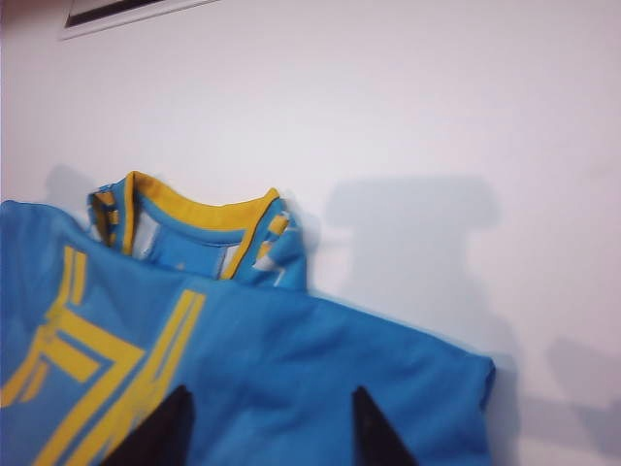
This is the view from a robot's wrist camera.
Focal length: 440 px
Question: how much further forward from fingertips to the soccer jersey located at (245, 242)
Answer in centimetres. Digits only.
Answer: 16.3

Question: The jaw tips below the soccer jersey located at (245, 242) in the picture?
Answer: yes

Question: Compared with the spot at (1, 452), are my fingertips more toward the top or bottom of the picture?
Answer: top

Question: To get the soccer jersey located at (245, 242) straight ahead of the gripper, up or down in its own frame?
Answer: down

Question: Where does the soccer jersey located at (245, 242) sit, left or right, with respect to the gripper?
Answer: left

